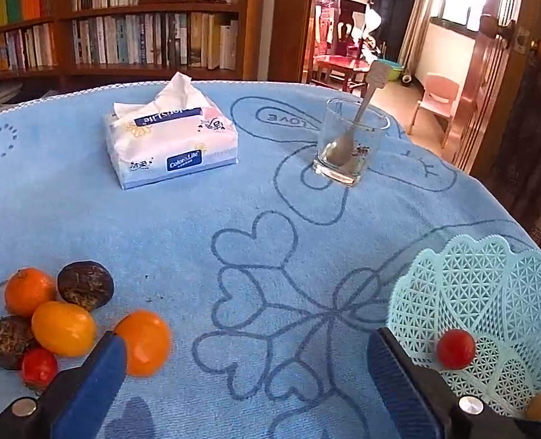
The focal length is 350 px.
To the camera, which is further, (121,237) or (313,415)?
(121,237)

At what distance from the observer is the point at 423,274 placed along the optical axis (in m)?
0.227

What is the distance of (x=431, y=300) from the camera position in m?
0.233

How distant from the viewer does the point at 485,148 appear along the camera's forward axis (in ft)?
2.137

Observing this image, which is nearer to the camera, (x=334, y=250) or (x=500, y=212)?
(x=334, y=250)

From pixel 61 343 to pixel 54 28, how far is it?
1545 mm

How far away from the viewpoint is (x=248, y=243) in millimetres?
286

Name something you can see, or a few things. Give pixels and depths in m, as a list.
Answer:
- yellow-orange fruit (63,328): 0.178 m
- spoon (346,147): 0.353 m
- tissue pack (171,142): 0.322 m
- cherry tomato (455,348): 0.203 m
- mint lattice basket (509,296): 0.239 m

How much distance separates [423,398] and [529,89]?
1.085 metres

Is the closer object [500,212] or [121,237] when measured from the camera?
[121,237]

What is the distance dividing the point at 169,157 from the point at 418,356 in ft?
0.900

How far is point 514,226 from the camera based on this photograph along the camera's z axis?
0.320 metres

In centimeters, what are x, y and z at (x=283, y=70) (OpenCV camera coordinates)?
(5.8, -60.4, 134.1)

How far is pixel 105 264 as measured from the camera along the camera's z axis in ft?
0.822

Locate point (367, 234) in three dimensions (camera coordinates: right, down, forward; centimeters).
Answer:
(8.9, 1.3, 31.4)

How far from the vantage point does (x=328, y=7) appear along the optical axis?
244.2 centimetres

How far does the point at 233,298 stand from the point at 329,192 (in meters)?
0.160

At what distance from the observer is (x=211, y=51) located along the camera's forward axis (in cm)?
116.4
